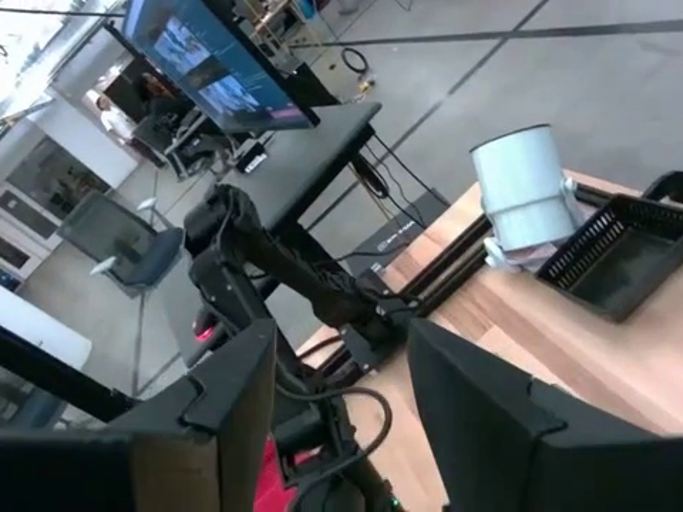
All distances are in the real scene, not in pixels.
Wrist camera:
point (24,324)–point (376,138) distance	3.11 m.
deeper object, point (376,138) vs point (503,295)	Point (376,138).
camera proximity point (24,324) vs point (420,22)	Point (24,324).
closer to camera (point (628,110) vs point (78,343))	Point (628,110).
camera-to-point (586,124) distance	2.12 m.
